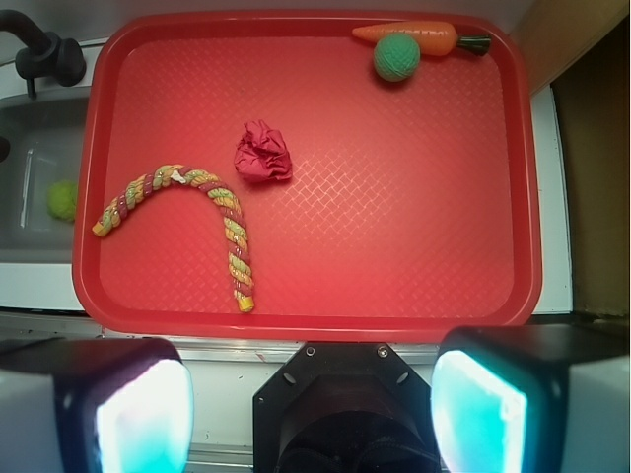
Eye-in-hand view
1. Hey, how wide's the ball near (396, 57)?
0.042 meters
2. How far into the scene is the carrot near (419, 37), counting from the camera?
0.290 meters
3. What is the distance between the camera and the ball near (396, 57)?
0.283 meters
